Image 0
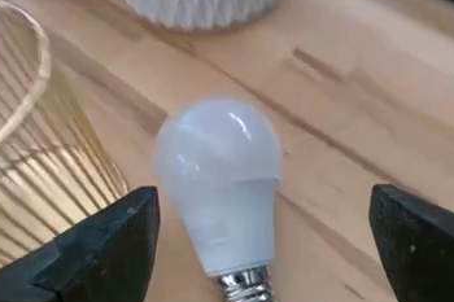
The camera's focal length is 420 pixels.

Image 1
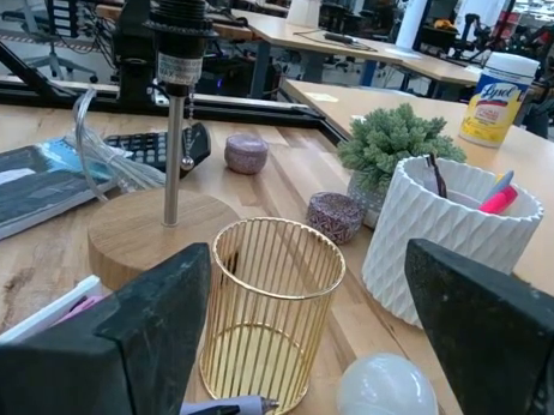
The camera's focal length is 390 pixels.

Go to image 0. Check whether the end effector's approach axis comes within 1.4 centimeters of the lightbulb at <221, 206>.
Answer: no
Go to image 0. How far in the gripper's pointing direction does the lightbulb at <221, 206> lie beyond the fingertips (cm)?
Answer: 5.3 centimeters
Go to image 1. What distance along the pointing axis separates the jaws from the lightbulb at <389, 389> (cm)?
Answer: 7.4 centimeters
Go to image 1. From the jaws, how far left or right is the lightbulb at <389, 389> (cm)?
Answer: 5.5 centimeters to the right
